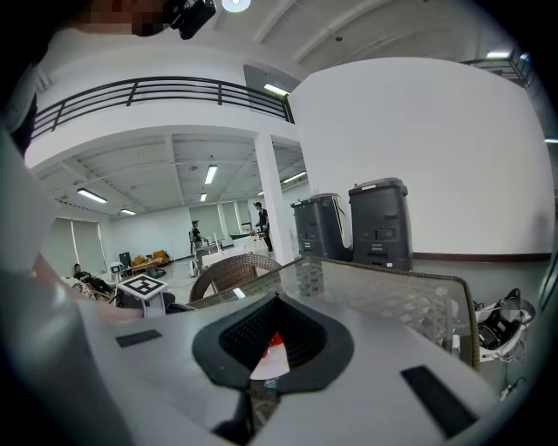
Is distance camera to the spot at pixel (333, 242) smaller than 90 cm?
No
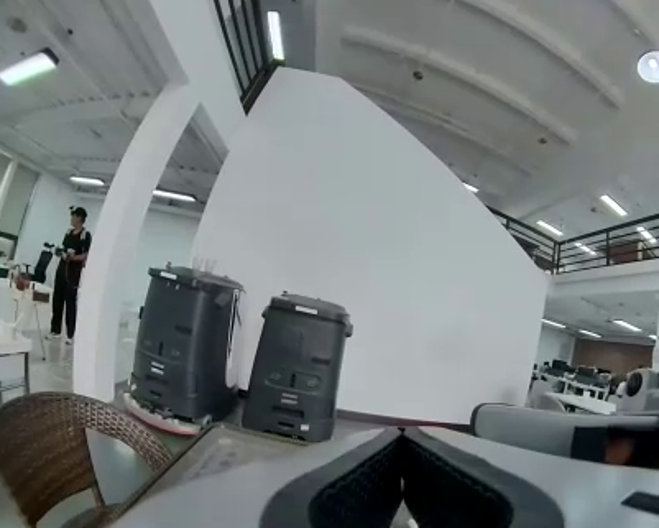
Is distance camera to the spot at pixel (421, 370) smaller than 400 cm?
Yes
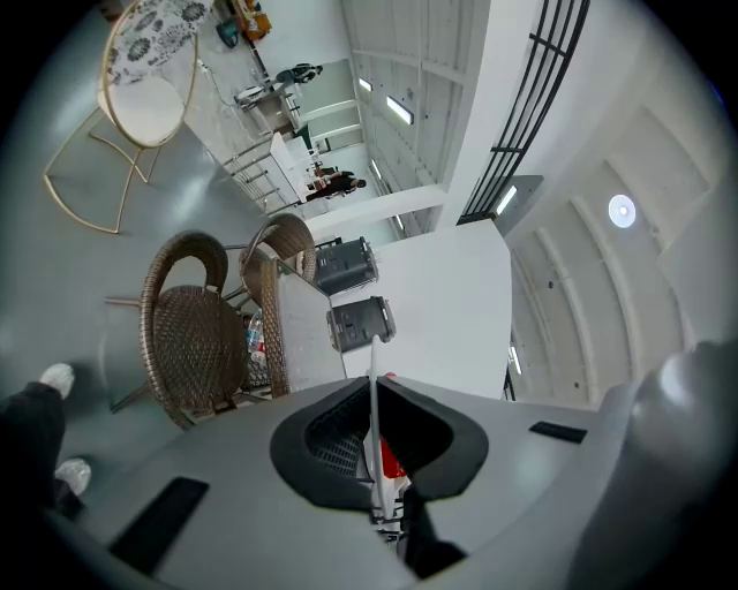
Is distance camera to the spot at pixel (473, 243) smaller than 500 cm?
Yes
